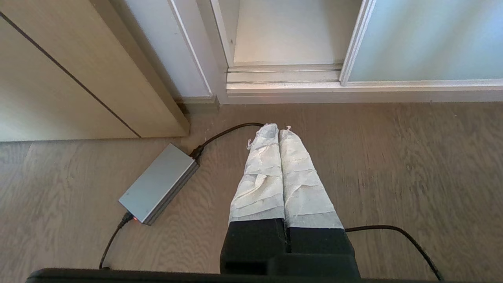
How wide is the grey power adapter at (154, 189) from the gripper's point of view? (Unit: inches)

4.2

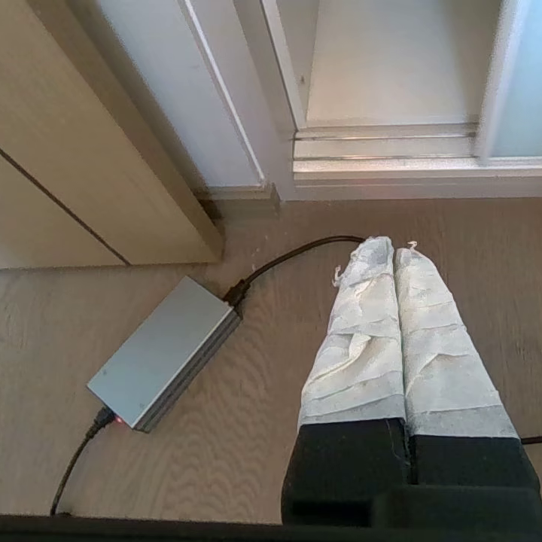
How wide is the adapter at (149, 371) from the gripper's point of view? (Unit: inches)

4.2

